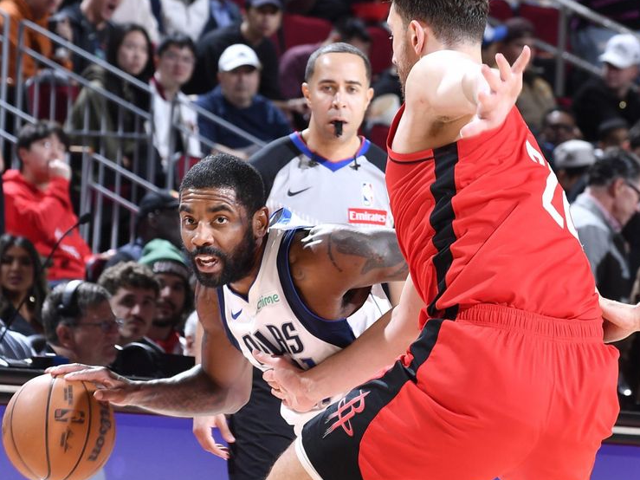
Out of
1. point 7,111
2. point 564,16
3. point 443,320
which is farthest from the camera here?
point 564,16

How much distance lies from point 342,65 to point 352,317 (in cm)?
312

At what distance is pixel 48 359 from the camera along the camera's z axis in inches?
348

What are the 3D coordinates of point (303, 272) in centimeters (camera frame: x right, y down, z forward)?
(-5, 10, 683)

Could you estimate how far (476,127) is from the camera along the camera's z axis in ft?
17.1

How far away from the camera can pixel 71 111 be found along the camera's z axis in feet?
52.2

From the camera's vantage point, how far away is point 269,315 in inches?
272

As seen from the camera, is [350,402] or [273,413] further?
[273,413]

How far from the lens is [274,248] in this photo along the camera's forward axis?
276 inches

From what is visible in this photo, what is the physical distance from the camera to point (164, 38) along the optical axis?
16855 millimetres

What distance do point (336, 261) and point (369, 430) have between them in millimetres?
1346

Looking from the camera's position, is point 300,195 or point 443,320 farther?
point 300,195

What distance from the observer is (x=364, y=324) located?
734 cm

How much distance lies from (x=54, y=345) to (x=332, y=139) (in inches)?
66.1

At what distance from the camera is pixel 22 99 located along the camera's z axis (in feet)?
52.7

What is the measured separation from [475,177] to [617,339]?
115 cm

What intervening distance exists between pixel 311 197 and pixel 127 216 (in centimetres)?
630

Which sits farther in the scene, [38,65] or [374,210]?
[38,65]

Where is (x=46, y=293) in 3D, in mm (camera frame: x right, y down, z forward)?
(-1534, 299, 12562)

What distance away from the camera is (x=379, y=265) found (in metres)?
6.76

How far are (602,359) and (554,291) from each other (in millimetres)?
241

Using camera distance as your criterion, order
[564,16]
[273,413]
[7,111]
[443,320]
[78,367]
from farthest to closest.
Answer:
1. [564,16]
2. [7,111]
3. [273,413]
4. [78,367]
5. [443,320]

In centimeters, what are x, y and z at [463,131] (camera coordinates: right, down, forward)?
(34, -25, 525)
